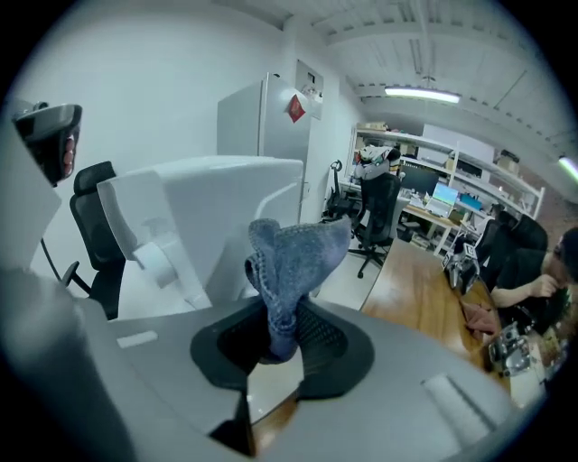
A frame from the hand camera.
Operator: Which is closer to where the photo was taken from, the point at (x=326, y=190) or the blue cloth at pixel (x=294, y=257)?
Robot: The blue cloth at pixel (x=294, y=257), by the look of it.
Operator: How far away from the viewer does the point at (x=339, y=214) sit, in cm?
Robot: The depth is 205.3 centimeters.
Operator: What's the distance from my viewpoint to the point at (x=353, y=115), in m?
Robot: Approximately 2.161 meters.
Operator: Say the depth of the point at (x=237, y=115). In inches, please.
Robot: 27.5 inches from the camera.
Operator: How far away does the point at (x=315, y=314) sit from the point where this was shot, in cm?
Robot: Somewhere near 7.6 centimeters.
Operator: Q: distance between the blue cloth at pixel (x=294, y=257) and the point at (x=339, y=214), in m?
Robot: About 2.138 meters, straight-line.
